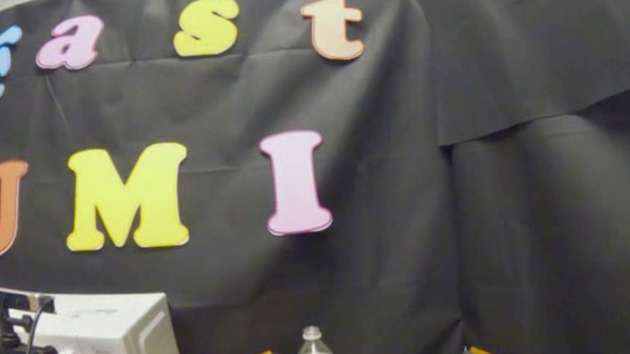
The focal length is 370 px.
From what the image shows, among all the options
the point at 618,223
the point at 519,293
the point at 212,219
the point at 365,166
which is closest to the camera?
the point at 618,223

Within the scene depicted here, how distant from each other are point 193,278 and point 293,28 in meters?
0.839

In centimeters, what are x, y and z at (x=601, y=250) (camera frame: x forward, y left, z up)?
(47.1, -50.3, -13.3)

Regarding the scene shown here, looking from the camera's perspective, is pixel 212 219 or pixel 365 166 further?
pixel 365 166

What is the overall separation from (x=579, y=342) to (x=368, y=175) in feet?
2.284

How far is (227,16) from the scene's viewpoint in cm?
97.0

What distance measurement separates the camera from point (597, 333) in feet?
1.441

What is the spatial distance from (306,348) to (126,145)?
722 mm

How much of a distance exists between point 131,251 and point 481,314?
0.907m

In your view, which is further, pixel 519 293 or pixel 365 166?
pixel 365 166

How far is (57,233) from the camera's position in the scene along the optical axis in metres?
0.758

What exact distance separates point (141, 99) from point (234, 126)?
28.6cm

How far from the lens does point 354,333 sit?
86.4cm

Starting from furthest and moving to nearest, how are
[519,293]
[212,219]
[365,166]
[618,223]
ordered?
[365,166] > [212,219] > [519,293] > [618,223]

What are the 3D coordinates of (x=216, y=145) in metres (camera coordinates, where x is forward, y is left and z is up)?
(0.906, 0.257, 0.095)

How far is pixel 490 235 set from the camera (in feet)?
2.541

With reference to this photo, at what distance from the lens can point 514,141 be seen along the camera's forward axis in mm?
718

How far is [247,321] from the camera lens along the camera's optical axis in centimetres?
81.2

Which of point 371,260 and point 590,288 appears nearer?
point 590,288

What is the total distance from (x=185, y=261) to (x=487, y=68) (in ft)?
3.035

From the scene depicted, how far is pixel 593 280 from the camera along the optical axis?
47.6 centimetres

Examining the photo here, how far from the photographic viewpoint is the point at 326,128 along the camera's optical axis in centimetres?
94.7

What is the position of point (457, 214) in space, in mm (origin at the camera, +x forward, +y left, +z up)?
(921, -388, -113)
